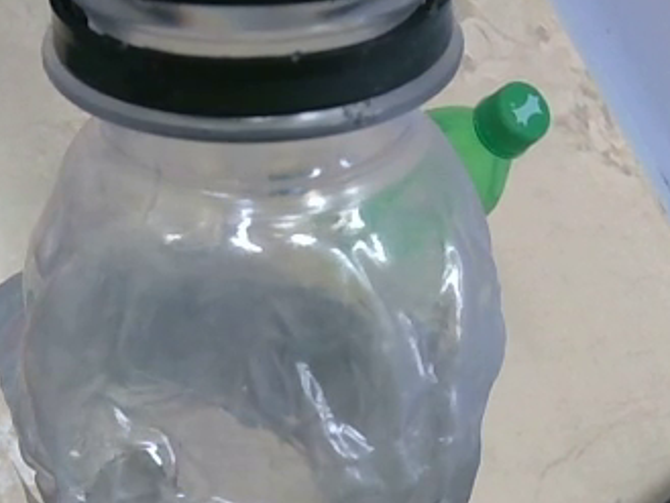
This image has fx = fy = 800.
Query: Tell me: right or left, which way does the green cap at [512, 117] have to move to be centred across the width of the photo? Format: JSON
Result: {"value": "left"}
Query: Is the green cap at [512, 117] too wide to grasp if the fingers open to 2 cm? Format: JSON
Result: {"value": true}
